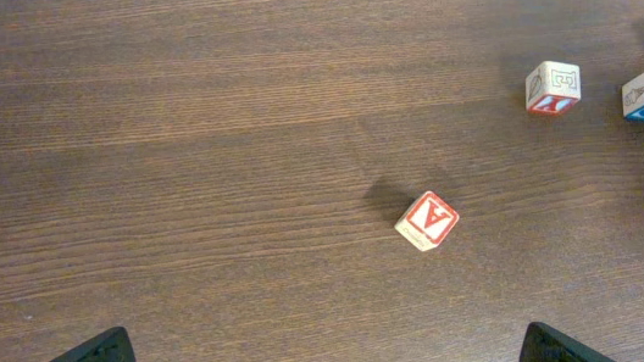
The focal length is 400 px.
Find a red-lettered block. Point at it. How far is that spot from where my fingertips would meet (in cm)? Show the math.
Where the fingertips would meet: at (326, 347), depth ≈ 9.5 cm
Red-lettered block: at (428, 220), depth ≈ 28.0 cm
Ahead = object depth − fingertip depth = 28.0 − 9.5 = 18.5 cm
Right of the fingertips ≈ 7.0 cm
Down from the fingertips ≈ -2.5 cm
Total distance = √(ahead² + right² + down²) = √(18.5² + 7.0² + (-2.5)²) = 19.9 cm
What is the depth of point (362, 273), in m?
0.30
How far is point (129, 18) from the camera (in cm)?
33.1
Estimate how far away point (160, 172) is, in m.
0.30
